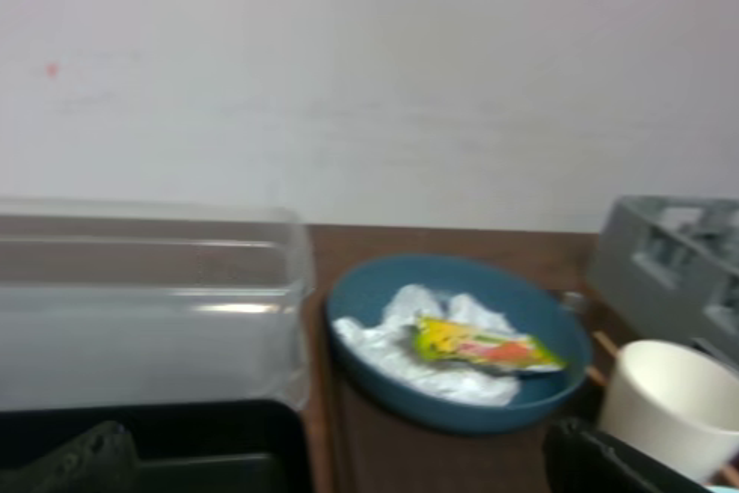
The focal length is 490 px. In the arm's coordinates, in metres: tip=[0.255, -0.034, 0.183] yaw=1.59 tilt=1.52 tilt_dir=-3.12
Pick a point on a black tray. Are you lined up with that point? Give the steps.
Black tray: at (223, 487)
Going straight down, the gripper lands: below the picture
Offset right in the picture ≈ -0.046 m
Offset up in the picture ≈ 0.123 m
Picture right, in the arm's axes = (cos(yaw), sin(yaw)) = (cos(1.59), sin(1.59)) = (-0.019, 1.000)
Picture up, in the arm's axes = (-sin(yaw), cos(yaw)) = (-1.000, -0.019)
Move = offset right × picture right + offset up × picture up = -0.046 × (-0.019, 1.000) + 0.123 × (-1.000, -0.019) = (-0.122, -0.048) m
New position = tip + move = (0.255, -0.034) + (-0.122, -0.048) = (0.133, -0.082) m
Length of the move = √((-0.122)² + (-0.048)²) = 0.131 m
Lined up (within 0.02 m)? 0.131 ≥ 0.02, so no
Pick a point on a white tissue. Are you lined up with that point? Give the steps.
White tissue: at (379, 344)
Going straight down, the gripper lands: below the picture
Offset right in the picture ≈ 0.055 m
Offset up in the picture ≈ 0.260 m
Picture right, in the arm's axes = (cos(yaw), sin(yaw)) = (cos(1.59), sin(1.59)) = (-0.019, 1.000)
Picture up, in the arm's axes = (-sin(yaw), cos(yaw)) = (-1.000, -0.019)
Move = offset right × picture right + offset up × picture up = 0.055 × (-0.019, 1.000) + 0.260 × (-1.000, -0.019) = (-0.261, 0.050) m
New position = tip + move = (0.255, -0.034) + (-0.261, 0.050) = (-0.006, 0.016) m
Length of the move = √((-0.261)² + 0.050²) = 0.266 m
Lined up (within 0.02 m)? 0.266 ≥ 0.02, so no
